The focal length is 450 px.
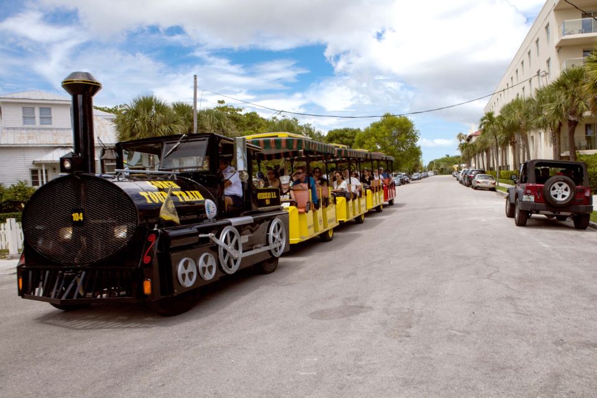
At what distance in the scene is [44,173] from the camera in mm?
26375

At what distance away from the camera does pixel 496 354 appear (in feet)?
13.2

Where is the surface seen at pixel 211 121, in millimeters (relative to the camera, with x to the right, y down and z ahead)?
(-4782, -4267, 24859)

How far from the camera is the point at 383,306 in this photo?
5586 mm

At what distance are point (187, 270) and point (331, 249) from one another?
5.46m

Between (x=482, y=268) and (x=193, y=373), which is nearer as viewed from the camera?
(x=193, y=373)

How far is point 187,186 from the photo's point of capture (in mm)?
6027

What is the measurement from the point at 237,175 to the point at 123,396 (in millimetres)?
4170

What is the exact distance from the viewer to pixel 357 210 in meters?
15.1

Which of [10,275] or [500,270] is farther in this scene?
[10,275]

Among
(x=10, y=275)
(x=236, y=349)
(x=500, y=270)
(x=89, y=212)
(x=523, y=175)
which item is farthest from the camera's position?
(x=523, y=175)

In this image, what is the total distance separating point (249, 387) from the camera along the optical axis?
11.5 feet

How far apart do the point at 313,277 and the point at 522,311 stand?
3.27m

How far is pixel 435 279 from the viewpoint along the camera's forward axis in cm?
688

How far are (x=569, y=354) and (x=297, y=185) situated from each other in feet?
23.1

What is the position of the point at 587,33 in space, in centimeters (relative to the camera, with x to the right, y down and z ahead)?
(1894, -1087, 2958)

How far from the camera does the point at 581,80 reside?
22.1m

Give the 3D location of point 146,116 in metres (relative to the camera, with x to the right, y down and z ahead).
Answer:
(-6.74, -3.65, 20.00)

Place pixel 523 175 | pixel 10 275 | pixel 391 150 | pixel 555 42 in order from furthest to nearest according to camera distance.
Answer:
1. pixel 391 150
2. pixel 555 42
3. pixel 523 175
4. pixel 10 275

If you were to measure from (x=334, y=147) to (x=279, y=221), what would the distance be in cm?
463

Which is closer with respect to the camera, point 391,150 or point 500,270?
point 500,270

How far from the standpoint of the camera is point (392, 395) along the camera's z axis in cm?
330

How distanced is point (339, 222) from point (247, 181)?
6.53 metres
